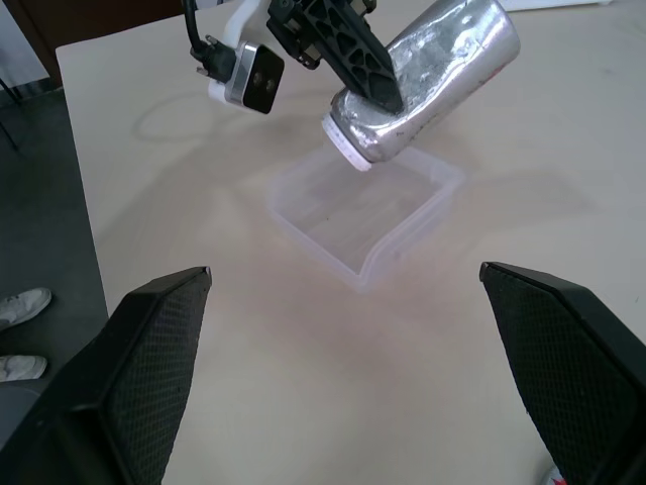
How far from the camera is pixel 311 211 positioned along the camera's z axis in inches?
13.23

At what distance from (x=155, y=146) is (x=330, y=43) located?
270 mm

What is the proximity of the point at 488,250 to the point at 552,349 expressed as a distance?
23.6 cm

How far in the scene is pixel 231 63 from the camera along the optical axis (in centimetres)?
26.9

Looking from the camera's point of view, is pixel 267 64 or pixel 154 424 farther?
pixel 267 64

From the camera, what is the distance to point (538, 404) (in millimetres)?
77

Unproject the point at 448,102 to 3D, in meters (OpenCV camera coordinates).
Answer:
(0.080, -0.086, 0.246)

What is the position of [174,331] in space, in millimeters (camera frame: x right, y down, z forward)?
(-28, 18, 77)

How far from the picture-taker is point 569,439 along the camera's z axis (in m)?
0.068

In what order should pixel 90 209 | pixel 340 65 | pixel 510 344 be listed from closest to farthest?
pixel 510 344, pixel 340 65, pixel 90 209

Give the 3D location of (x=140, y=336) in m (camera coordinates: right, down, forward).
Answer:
(-0.029, 0.016, 0.064)

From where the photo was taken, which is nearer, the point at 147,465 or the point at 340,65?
the point at 147,465

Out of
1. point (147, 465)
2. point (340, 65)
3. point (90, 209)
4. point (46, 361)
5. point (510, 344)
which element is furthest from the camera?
point (46, 361)

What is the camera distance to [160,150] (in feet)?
1.401

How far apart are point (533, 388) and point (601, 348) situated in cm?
2.2

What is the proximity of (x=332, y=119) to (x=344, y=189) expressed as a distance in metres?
0.097

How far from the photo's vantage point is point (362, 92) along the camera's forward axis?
242mm

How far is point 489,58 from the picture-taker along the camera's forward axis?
0.771 ft

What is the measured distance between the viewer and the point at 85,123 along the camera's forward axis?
18.87 inches

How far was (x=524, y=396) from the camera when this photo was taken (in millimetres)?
83

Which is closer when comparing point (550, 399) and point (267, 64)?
point (550, 399)

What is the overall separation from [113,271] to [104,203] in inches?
3.71

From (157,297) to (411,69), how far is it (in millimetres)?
220
